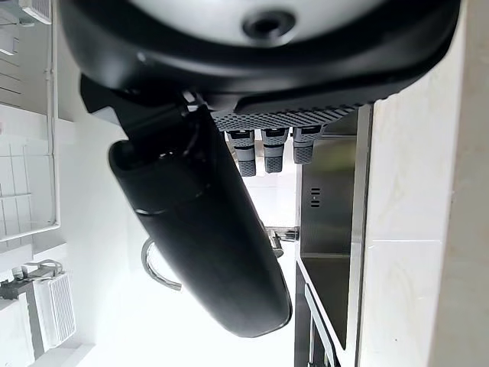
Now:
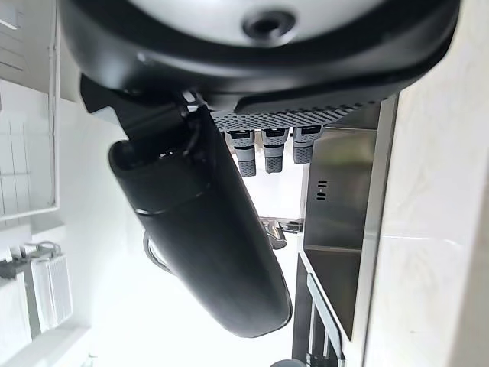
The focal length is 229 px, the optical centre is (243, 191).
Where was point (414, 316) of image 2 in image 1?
[398, 323]
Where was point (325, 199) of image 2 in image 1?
[319, 206]
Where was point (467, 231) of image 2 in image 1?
[438, 237]
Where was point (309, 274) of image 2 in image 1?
[306, 283]
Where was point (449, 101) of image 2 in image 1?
[415, 112]
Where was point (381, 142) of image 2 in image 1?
[360, 151]
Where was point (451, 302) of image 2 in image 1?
[428, 307]
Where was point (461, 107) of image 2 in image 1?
[425, 118]
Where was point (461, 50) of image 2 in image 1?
hidden
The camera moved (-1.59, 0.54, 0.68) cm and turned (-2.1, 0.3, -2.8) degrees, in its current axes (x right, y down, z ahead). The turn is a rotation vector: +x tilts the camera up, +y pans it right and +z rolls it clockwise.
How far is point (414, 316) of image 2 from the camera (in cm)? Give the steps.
In image 1: (398, 323)
Lens distortion: small
Without the rotation = (398, 323) rotated by (2.1, -0.3, 2.8) degrees = (387, 319)
Shift in x = 387 - 414 = -27 px
Pixels from centre = 387 - 243 = 144 px
Depth = (focal length * move right - pixels from centre * move ahead) / shift = (229 * (-1.59) - 144 * 0.68) / (-27) = (-364.11 - 97.92) / (-27) = -462.03 / (-27) = 17.1 cm
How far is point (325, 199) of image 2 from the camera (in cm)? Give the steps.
In image 1: (319, 206)
Lens distortion: small
Without the rotation = (319, 206) rotated by (2.1, -0.3, 2.8) degrees = (317, 201)
Shift in x = 317 - 325 = -8 px, too small to triangulate
Depth: about 51.7 cm
